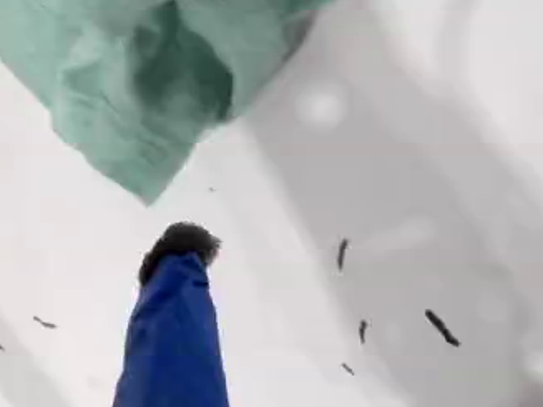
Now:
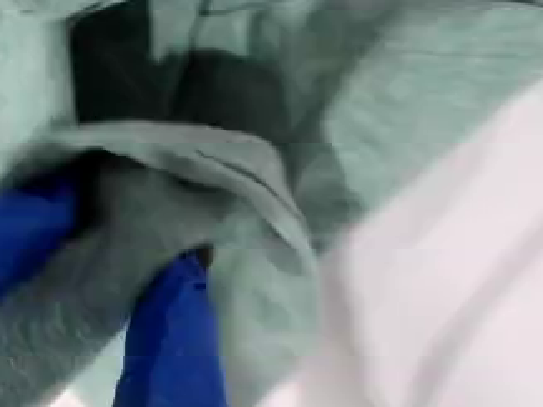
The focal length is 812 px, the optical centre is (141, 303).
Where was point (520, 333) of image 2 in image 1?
out of view
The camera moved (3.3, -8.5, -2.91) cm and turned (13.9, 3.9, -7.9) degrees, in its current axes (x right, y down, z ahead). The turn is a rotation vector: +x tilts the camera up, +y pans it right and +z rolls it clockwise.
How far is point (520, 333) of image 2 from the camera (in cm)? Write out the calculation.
Match in image 1: out of view, so can't triangulate
Depth ~ 20.8 cm
